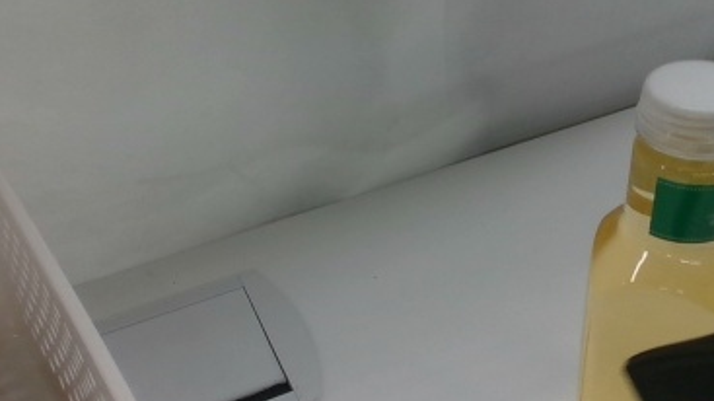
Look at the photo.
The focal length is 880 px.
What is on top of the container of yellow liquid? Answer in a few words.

A white cap

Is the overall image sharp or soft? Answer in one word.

Soft

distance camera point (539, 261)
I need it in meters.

0.545

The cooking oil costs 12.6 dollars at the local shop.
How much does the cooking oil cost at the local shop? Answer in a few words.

12.6 dollars

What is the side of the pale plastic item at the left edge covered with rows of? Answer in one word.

Holes

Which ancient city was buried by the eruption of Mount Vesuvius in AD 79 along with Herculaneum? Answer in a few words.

Pompeii

